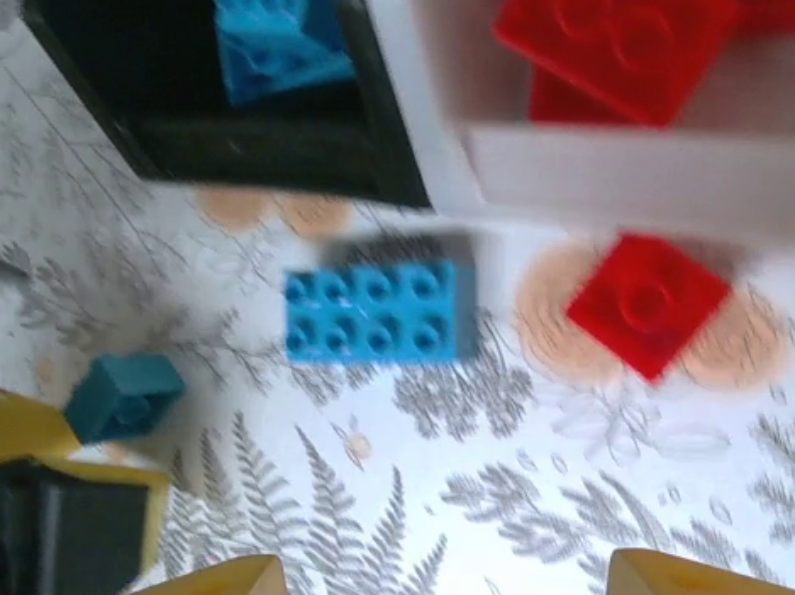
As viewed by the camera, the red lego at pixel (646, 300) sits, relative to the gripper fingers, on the right.
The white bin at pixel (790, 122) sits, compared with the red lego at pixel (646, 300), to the right in the photo.
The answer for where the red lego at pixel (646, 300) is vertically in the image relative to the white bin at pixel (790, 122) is down.
